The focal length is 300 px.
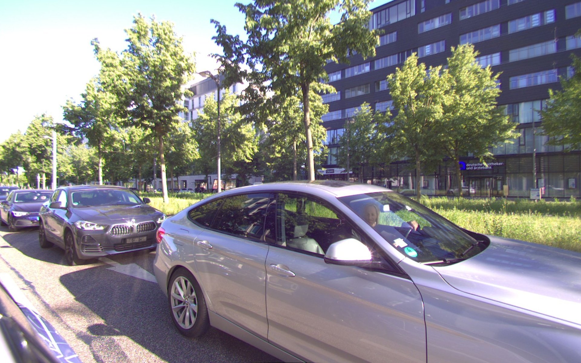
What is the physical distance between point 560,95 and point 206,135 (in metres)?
29.9

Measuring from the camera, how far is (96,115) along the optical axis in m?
21.1

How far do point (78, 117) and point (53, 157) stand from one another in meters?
18.4

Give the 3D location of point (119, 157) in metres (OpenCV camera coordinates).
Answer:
(-25.61, -3.48, 46.50)

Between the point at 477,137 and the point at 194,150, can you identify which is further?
the point at 194,150

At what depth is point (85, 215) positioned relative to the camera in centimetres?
571

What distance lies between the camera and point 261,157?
4553 centimetres

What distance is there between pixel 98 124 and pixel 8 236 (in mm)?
13540

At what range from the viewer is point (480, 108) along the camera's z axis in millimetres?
27220

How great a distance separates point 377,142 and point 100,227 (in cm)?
3158

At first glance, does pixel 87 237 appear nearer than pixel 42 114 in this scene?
Yes

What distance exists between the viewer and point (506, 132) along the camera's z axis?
2755cm

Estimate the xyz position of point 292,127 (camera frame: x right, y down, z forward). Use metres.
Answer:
(0.52, -4.19, 24.33)

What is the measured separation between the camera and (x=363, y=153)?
34.4m

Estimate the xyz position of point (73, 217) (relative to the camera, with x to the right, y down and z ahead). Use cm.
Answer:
(-402, 68, 571)

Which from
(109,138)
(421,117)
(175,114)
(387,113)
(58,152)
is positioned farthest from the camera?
(58,152)

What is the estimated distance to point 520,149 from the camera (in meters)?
35.3

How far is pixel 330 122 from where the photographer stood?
52.0 m

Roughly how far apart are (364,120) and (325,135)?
9319 millimetres

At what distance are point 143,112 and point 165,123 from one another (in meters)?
1.13

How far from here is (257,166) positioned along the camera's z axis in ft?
152

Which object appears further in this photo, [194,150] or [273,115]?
[194,150]

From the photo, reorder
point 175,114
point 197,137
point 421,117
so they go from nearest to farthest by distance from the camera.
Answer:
point 175,114 < point 421,117 < point 197,137
